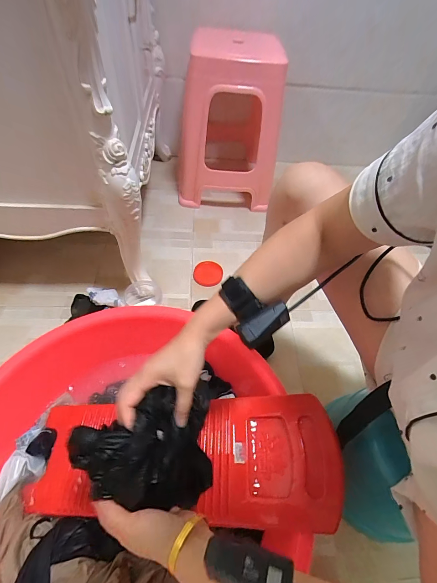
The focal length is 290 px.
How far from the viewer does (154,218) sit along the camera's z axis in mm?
1131

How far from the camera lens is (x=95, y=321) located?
2.056ft

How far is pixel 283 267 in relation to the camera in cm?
37.7

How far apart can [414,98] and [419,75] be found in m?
0.083

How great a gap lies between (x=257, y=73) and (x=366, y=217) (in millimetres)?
792

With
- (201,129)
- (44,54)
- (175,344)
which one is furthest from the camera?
(201,129)

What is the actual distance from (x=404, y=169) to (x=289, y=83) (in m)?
1.180

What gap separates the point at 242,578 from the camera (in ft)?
0.748

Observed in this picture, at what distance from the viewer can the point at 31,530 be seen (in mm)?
481

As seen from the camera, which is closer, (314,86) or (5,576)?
(5,576)

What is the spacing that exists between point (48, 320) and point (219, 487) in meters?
0.643

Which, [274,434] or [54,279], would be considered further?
[54,279]

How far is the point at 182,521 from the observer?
0.310m

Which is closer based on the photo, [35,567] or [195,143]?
[35,567]

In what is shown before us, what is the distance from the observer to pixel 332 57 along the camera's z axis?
114.5 centimetres

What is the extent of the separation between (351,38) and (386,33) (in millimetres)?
145

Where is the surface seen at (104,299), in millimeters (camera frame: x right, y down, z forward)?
(-321, 24, 814)

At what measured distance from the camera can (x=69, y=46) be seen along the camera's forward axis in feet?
1.387

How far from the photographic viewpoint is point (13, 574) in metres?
0.437

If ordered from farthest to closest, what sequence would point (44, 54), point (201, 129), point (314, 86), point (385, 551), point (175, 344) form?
1. point (314, 86)
2. point (201, 129)
3. point (385, 551)
4. point (44, 54)
5. point (175, 344)

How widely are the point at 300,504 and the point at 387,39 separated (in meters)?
1.582

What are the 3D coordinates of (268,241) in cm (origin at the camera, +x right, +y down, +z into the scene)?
(6.8, -6.7, 39.1)

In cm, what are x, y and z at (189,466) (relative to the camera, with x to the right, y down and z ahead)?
(-3.6, 21.9, 36.3)
